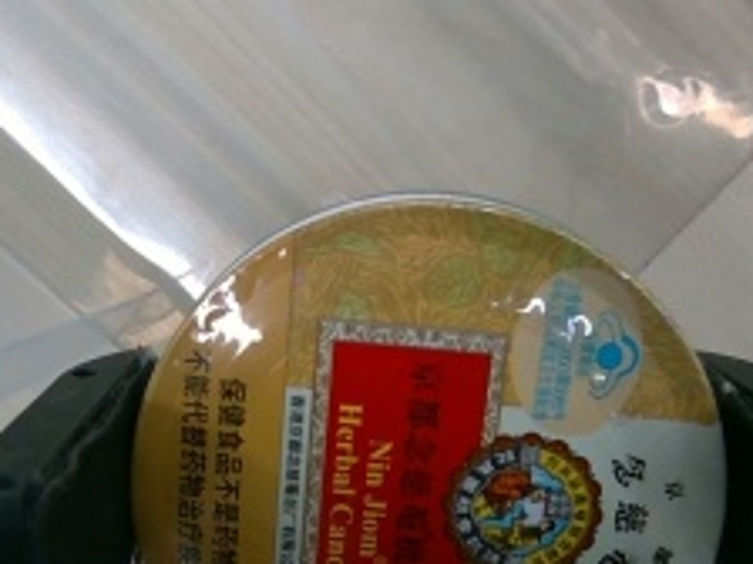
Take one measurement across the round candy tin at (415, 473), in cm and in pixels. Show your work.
Real span ≈ 5.7 cm
Opposite edges: (136, 473), (721, 473)
Apparent span = 721 - 136 = 585 px
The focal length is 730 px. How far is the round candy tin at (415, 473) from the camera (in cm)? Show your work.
Depth = focal length · real span / apparent span = 730 · 5.7 / 585 = 7.1 cm
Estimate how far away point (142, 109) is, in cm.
18.6
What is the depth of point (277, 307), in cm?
6.8
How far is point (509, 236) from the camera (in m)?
0.067
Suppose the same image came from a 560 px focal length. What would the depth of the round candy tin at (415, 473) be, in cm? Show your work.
Depth = focal length · real span / apparent span = 560 · 5.7 / 585 = 5.5 cm
